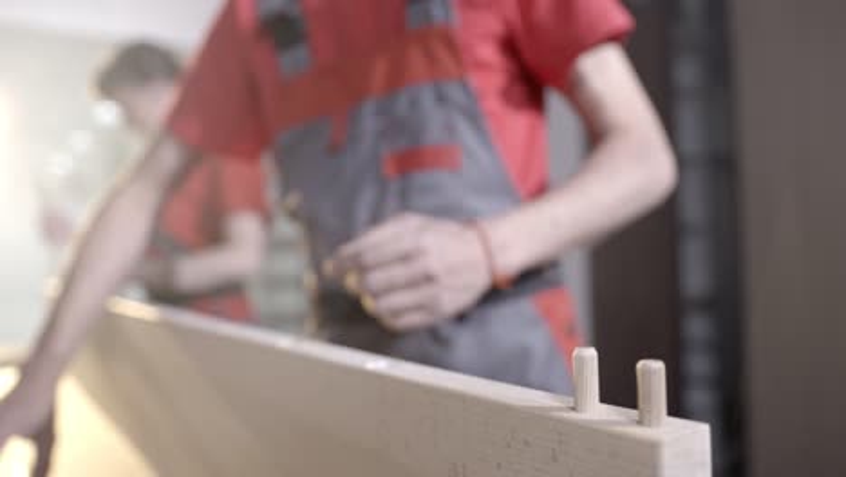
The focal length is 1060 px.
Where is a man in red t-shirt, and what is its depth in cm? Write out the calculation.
Pixel: (196, 205)
Opposite edges: (134, 46), (235, 320)
Apparent size = √((235 - 134)² + (320 - 46)²) = 292 px
Actual size ≈ 75.0 cm
Depth = focal length · actual size / apparent size = 1060 · 75.0 / 292 = 272.3 cm
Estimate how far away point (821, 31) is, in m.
1.493
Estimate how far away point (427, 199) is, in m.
1.555
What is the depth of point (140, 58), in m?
2.804
